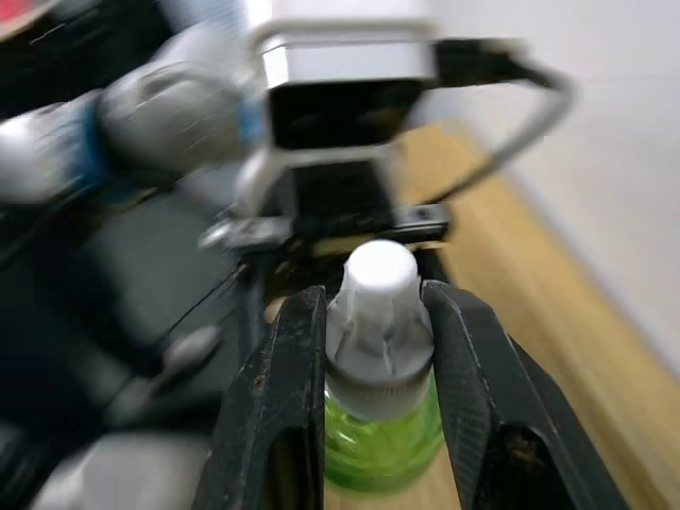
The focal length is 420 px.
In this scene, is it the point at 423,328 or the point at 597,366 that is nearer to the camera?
the point at 423,328

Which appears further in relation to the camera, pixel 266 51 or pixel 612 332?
pixel 612 332

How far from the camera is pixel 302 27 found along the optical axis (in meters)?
0.100

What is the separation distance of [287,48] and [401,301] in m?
0.066

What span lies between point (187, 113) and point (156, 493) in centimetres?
31.5

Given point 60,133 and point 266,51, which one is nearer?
point 266,51

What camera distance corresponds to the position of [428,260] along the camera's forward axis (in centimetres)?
14.8

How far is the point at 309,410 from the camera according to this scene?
6.0 centimetres

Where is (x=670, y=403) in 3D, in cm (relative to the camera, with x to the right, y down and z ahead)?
(23.1, 10.6, 28.7)

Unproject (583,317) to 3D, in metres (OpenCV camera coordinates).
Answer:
(0.204, 0.054, 0.345)

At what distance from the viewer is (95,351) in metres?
0.858

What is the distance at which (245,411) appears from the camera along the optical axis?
2.40 inches

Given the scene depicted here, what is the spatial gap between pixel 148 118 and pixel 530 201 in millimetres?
392

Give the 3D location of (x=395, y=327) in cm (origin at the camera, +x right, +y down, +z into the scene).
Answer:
(1.1, 1.5, 8.3)

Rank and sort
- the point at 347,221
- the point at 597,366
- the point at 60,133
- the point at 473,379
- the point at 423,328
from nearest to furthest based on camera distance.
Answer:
the point at 473,379 < the point at 423,328 < the point at 347,221 < the point at 60,133 < the point at 597,366

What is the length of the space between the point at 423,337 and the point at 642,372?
307mm

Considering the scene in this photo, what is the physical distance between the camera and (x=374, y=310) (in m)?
0.081

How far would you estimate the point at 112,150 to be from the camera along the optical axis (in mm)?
236

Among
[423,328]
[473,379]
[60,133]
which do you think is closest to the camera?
[473,379]

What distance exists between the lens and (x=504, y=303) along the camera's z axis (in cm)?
37.0

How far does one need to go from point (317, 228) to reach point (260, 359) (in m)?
0.076

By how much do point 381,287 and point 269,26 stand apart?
72 millimetres

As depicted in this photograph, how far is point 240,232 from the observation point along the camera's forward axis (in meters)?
0.144
